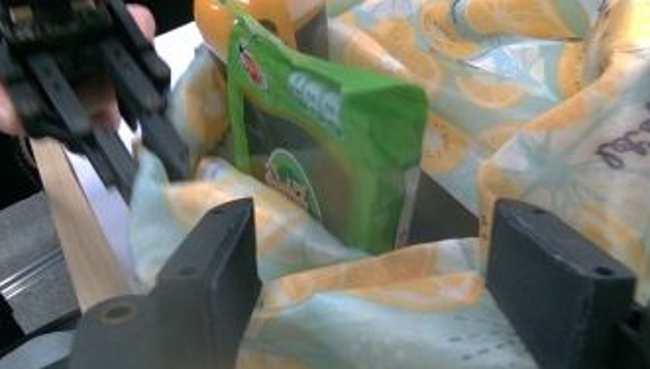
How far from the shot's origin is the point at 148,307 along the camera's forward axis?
0.208 feet

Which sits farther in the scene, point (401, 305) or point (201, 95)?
point (201, 95)

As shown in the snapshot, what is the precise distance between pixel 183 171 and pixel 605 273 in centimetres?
16.7

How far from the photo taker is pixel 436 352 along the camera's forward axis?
0.083 meters

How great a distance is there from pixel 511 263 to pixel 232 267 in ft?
0.185

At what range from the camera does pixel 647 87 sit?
0.308 feet

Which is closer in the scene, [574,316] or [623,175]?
[574,316]

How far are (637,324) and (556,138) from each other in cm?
4.6

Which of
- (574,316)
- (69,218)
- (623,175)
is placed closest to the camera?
(574,316)

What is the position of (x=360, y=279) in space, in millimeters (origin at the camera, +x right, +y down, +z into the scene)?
(10, 26, 114)

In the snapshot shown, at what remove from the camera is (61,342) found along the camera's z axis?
0.337m

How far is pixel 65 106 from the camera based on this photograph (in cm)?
20.1

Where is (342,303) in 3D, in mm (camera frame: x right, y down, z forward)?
(4, 26, 93)

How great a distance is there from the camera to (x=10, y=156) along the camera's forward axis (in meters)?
1.307

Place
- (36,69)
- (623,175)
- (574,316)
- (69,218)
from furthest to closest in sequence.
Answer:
(69,218) > (36,69) > (623,175) > (574,316)

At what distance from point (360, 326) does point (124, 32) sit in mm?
205

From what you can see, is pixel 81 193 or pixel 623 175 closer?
pixel 623 175

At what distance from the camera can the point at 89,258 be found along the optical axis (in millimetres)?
293

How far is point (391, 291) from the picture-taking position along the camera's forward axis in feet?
0.318

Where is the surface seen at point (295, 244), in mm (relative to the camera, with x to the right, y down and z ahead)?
(-10, 21, 150)

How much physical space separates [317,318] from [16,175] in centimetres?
158.1

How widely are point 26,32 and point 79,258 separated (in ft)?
0.513

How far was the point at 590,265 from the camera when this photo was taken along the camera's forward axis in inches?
2.69
